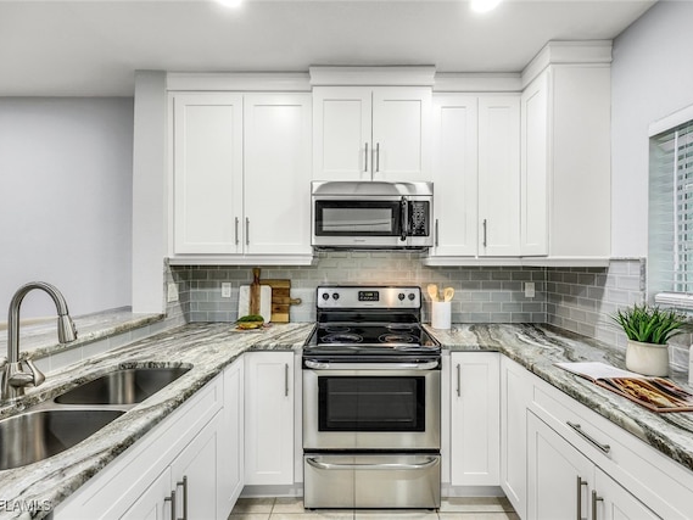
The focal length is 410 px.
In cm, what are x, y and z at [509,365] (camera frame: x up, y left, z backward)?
(-54, -84, -208)

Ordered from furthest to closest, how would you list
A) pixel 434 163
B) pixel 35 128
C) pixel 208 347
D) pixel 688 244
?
1. pixel 35 128
2. pixel 434 163
3. pixel 208 347
4. pixel 688 244

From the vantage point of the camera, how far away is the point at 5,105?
302cm

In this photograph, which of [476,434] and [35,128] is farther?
[35,128]

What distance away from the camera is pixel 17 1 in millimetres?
1885

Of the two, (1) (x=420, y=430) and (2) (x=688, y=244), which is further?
(1) (x=420, y=430)

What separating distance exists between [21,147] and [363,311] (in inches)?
108

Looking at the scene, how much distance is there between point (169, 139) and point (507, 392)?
2.45 m

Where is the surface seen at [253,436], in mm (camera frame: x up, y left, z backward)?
(-960, 502, -2235)

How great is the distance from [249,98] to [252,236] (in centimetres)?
86

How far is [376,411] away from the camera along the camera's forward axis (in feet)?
7.13

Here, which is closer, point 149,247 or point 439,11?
point 439,11

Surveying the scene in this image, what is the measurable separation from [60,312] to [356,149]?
172 cm

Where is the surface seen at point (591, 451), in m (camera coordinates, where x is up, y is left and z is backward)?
(-0.63, -0.81, -1.34)

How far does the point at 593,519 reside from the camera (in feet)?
4.29

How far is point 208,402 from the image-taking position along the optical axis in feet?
5.71

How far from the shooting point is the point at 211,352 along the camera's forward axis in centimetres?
204

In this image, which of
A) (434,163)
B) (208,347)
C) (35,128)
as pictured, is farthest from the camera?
(35,128)

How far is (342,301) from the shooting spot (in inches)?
109

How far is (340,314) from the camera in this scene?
2781 millimetres

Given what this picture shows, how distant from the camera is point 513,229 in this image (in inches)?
98.5

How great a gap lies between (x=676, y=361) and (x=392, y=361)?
123 centimetres

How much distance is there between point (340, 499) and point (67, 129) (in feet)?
10.2
